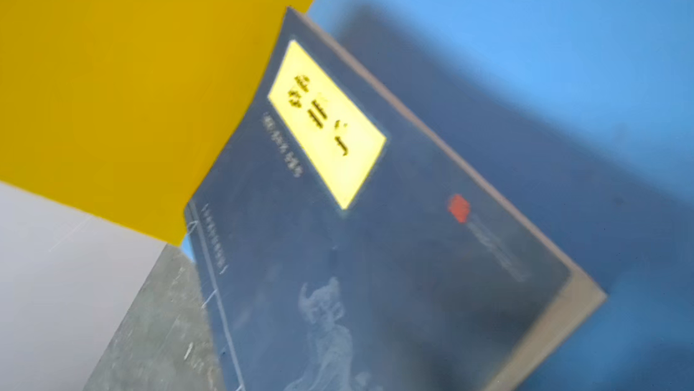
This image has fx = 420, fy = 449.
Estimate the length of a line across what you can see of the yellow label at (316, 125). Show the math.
Physical size: about 3.1 cm
Edges: (298, 143), (347, 97)
Apparent size = sqrt((347 - 298)^2 + (143 - 97)^2) = 67 px
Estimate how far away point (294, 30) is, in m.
0.23
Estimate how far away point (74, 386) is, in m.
0.59
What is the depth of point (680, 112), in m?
0.12
